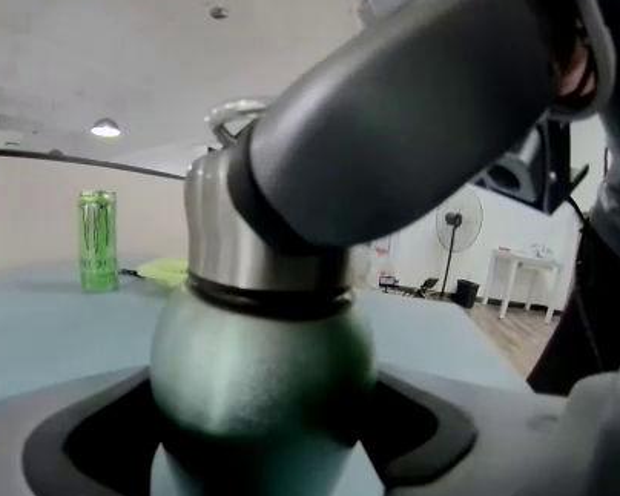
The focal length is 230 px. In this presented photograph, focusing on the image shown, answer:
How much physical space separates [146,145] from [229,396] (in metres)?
5.233

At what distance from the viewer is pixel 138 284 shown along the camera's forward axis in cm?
30.7

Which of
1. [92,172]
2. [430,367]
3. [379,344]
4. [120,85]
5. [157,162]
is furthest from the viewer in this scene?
[157,162]

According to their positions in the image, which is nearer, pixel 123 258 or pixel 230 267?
pixel 230 267

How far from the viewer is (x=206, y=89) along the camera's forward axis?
3.161 meters

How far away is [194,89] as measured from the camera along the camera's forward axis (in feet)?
10.313

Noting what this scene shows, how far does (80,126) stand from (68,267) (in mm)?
5690

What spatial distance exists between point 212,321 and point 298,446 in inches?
2.21

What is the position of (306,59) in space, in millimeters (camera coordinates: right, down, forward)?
(72, -2769, 2917)

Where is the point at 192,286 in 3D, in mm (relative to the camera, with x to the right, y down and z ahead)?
(-42, 14, 75)

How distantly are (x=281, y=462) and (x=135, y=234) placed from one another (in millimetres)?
746

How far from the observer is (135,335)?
0.573ft

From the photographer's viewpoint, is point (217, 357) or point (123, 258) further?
point (123, 258)

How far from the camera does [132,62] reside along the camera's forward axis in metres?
2.286

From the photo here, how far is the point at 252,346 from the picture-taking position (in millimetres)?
65

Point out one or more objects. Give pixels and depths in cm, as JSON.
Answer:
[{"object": "travel cup", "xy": [261, 358], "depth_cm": 6.5}]

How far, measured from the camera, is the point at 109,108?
2.996 m

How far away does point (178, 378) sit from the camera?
0.066 m
